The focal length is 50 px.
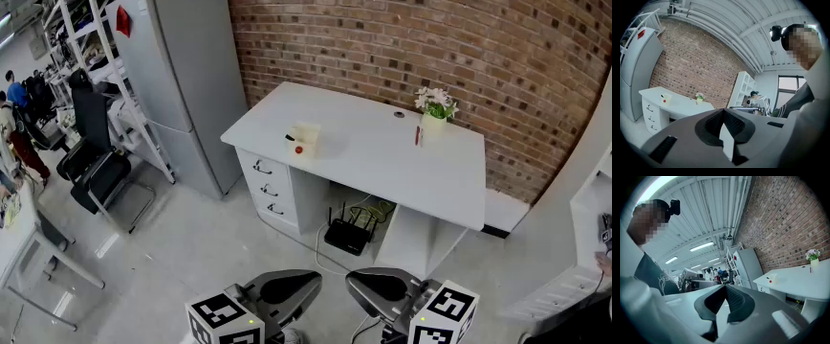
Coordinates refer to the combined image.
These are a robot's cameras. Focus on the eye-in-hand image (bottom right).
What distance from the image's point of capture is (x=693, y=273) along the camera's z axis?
18.9 centimetres

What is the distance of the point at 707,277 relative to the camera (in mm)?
2245

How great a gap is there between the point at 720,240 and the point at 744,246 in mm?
1271

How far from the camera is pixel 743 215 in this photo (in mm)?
1166

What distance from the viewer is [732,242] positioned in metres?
2.744

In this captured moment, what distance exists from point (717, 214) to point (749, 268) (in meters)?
1.973

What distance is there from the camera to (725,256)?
3.856 meters

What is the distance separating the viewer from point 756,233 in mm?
1067

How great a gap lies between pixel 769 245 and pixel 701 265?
4379mm

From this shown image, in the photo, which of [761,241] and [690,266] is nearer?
[761,241]

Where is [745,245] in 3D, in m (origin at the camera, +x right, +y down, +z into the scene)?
(0.785, -0.546, 1.814)

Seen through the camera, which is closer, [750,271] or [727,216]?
[750,271]

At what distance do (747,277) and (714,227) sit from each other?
2187mm

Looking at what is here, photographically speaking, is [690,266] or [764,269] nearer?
[764,269]

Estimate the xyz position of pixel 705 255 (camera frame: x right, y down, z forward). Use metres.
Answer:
(-1.476, -0.297, 3.678)

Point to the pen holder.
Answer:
[773,278]

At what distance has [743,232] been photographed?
5.224 feet

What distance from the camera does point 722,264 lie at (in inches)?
161.79
